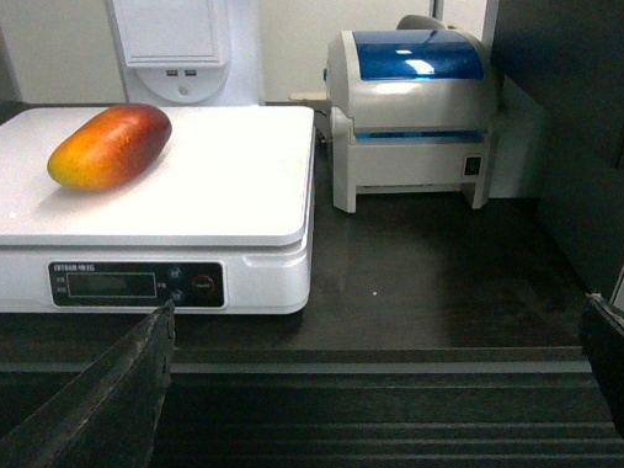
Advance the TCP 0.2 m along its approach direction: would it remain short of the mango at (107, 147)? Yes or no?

yes

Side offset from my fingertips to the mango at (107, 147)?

185 mm to the left

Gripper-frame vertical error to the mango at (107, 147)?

85 mm down

